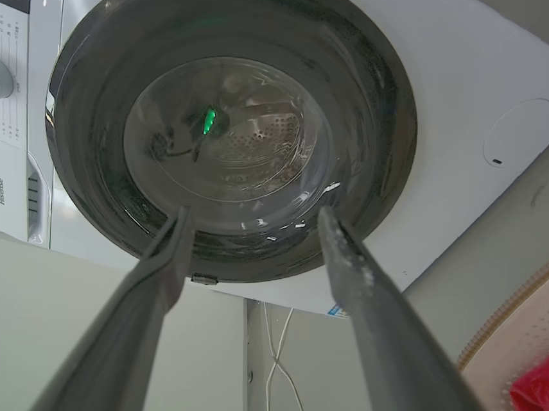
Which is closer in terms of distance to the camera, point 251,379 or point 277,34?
point 277,34

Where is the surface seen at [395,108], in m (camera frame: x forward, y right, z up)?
(0.399, 0.149, 0.120)

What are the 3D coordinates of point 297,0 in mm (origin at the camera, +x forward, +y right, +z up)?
(310, 23, 204)

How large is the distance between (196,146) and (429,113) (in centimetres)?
34.7

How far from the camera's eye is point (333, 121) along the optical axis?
0.42 m

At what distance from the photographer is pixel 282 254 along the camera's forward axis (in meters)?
0.56

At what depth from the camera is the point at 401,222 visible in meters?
0.58

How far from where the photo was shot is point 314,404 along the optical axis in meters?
0.95

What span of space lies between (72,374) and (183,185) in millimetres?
483

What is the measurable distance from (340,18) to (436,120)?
0.23 m

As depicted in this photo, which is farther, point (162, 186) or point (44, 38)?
point (162, 186)

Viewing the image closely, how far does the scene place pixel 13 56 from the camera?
37.8 centimetres

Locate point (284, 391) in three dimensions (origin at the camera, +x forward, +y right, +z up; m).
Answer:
(1.129, 0.034, -0.658)

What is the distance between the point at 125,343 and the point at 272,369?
4.364 ft

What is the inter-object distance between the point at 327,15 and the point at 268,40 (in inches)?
2.58

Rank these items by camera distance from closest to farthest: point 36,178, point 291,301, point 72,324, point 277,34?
point 277,34 < point 36,178 < point 291,301 < point 72,324

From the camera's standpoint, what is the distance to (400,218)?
578mm

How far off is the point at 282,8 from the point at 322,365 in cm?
95.6

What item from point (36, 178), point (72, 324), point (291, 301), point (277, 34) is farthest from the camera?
point (72, 324)

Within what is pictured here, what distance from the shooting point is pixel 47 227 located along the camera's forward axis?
0.50 meters

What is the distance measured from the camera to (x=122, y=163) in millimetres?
446

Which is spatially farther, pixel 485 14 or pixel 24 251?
pixel 24 251

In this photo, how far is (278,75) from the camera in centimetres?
39.2
